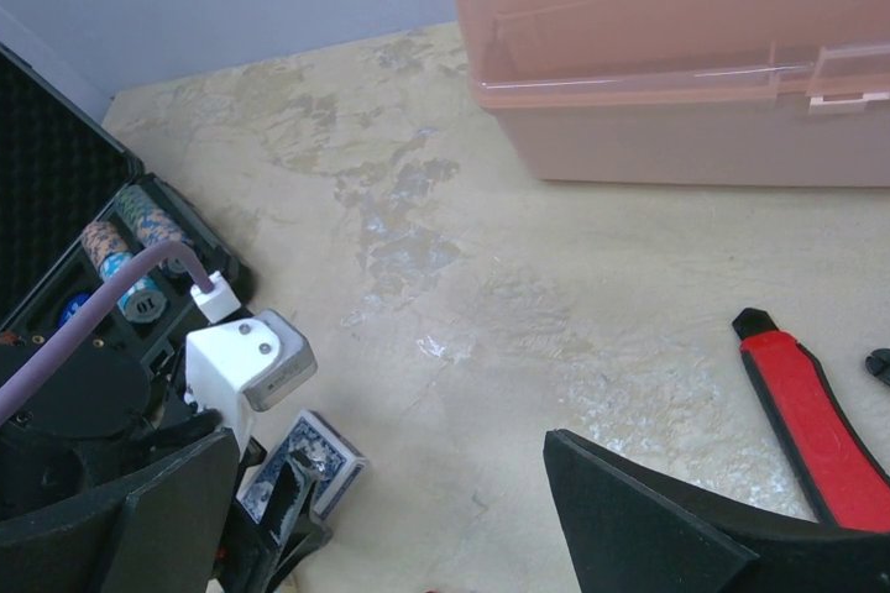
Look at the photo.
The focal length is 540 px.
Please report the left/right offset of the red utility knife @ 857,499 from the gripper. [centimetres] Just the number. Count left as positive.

-22.3

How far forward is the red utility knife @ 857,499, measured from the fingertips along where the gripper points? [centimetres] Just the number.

3.8

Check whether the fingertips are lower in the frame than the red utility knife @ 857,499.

no

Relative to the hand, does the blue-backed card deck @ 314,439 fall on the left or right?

left

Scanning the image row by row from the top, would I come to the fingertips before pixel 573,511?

yes

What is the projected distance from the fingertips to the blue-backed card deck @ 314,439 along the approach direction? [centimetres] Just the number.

14.5

